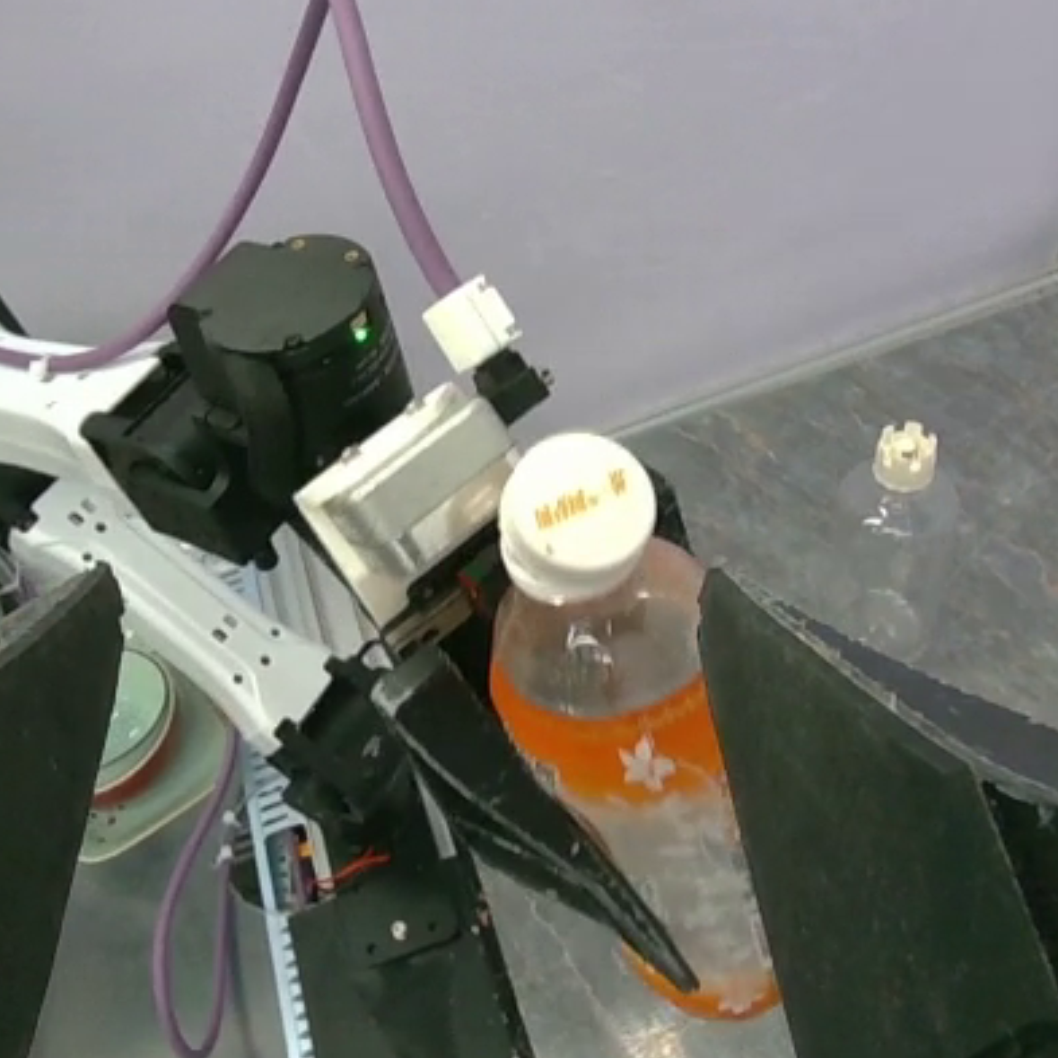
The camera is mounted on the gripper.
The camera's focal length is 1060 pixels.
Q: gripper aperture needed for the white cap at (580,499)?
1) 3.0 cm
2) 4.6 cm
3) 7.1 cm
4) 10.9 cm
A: 1)
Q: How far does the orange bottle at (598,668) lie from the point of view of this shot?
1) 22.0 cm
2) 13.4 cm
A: 1)
